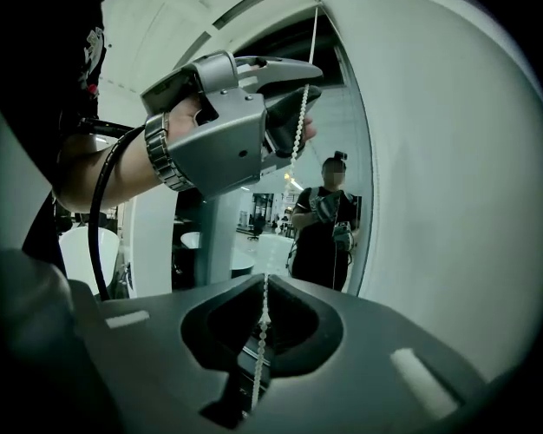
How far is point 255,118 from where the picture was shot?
90mm

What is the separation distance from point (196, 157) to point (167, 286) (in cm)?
75.2

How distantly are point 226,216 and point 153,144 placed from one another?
765mm

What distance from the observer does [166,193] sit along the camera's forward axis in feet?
1.646

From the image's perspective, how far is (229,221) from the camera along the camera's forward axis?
853mm

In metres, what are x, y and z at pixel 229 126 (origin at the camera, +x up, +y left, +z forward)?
(0.071, 0.033, 0.087)

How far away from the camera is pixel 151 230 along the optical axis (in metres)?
0.458

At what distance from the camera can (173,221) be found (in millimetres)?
547

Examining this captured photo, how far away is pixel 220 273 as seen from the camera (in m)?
0.822

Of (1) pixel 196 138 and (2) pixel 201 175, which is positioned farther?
(2) pixel 201 175

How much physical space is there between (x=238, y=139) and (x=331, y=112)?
2.389 meters

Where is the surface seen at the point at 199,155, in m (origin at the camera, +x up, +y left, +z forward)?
(0.050, 0.059, 0.094)

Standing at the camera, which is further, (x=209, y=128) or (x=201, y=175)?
(x=201, y=175)

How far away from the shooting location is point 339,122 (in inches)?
70.34

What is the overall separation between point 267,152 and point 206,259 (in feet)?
2.763

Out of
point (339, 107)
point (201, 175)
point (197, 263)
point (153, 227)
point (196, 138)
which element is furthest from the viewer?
point (339, 107)

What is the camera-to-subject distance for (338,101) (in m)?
1.368
